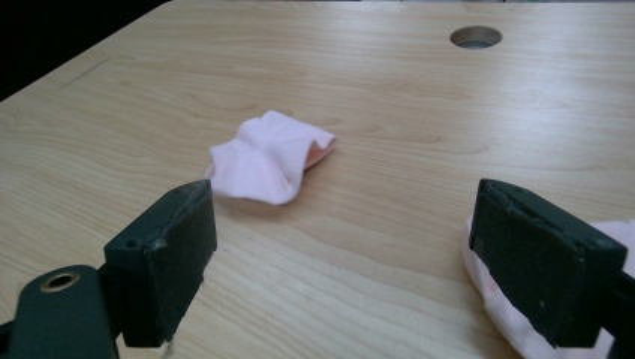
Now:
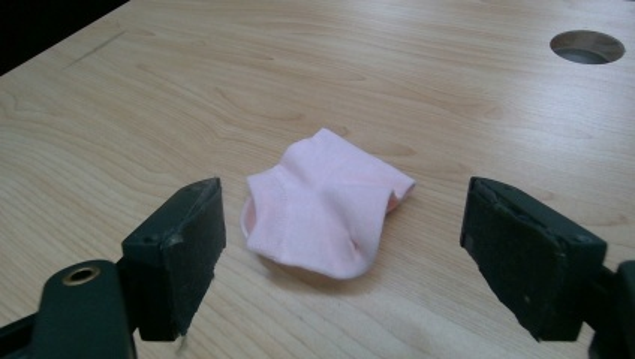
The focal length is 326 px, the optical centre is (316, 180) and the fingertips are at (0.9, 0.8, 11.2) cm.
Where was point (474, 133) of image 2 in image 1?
[387, 104]
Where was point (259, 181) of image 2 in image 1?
[219, 149]
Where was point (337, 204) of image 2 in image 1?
[275, 154]
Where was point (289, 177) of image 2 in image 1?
[241, 144]
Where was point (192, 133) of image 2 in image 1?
[167, 127]
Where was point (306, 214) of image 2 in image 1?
[252, 164]
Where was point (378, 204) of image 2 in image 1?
[302, 148]
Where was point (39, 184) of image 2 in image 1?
[40, 177]
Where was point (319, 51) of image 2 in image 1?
[271, 58]
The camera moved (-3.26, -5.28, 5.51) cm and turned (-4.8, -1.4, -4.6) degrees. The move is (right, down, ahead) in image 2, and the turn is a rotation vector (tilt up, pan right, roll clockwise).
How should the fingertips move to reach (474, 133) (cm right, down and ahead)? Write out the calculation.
In image 1: (387, 104)
Lens distortion: small
Corrected for the turn = (387, 104) rotated by (4.8, 1.4, 4.6) degrees = (404, 81)
Shift in x = 404 - 474 = -70 px
Pixels from centre = 404 - 316 = 88 px
Depth = (focal length * move right - pixels from centre * move ahead) / shift = (326 * (-3.26) - 88 * 5.51) / (-70) = (-1062.76 - 484.88) / (-70) = -1547.64 / (-70) = 22.1 cm
Right of the camera = (x - centre x) * depth / focal length = (474 - 316) * 22.1 / 326 = 10.7 cm
Down from the camera = (y - centre y) * depth / focal length = (133 - 180) * 22.1 / 326 = -3.2 cm
Offset = (right, down, depth) - fingertips = (10.7, -3.2, 22.1) - (0.9, 0.8, 11.2) = (9.8, -4.0, 10.9) cm
Would the fingertips close on that exact spot? no
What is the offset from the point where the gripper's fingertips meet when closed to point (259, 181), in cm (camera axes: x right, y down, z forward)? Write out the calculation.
In image 1: (219, 149)
Lens distortion: small
Corrected for the turn = (219, 149) rotated by (4.8, 1.4, 4.6) degrees = (230, 114)
Shift in y = 114 - 181 = -67 px
Pixels from centre = 114 - 180 = -66 px
Depth = (focal length * move down - pixels from centre * move ahead) / shift = (326 * (-5.28) - (-66) * 5.51) / (-67) = (-1721.28 - (-363.66)) / (-67) = -1357.62 / (-67) = 20.3 cm
Right of the camera = (x - centre x) * depth / focal length = (259 - 316) * 20.3 / 326 = -3.5 cm
Down from the camera = (y - centre y) * depth / focal length = (181 - 180) * 20.3 / 326 = 0.1 cm
Offset = (right, down, depth) - fingertips = (-3.5, 0.1, 20.3) - (0.9, 0.8, 11.2) = (-4.4, -0.7, 9.1) cm
Would the fingertips close on that exact spot? no
